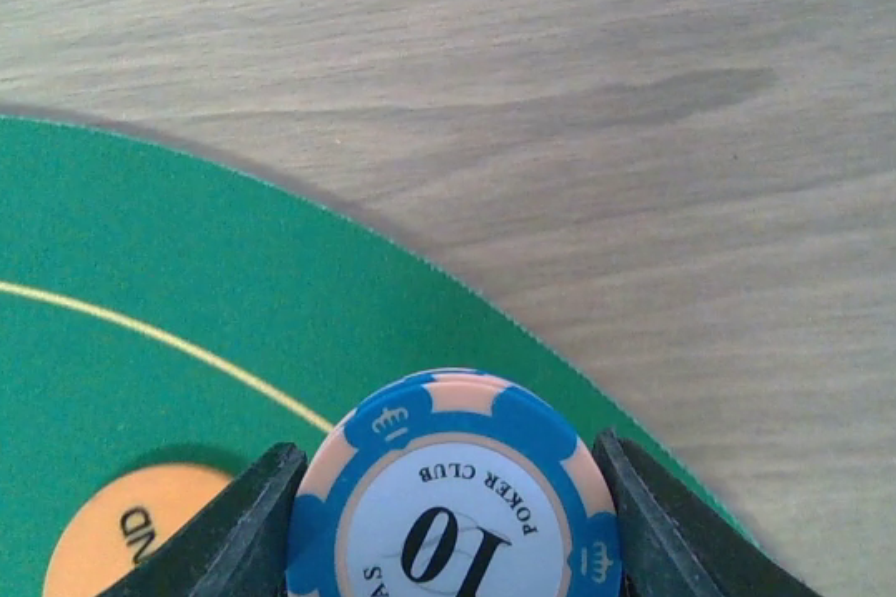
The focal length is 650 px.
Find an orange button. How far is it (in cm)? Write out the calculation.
Pixel: (145, 504)
Opposite edges: (41, 596), (189, 465)
Span in pixels = sqrt((189 - 41)^2 + (596 - 465)^2) = 198 px
True span ≈ 3.7 cm
Depth = focal length * true span / span in pixels = 650 * 3.7 / 198 = 12.1 cm
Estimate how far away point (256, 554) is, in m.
0.070
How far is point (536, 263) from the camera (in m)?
0.127
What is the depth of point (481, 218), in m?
0.129
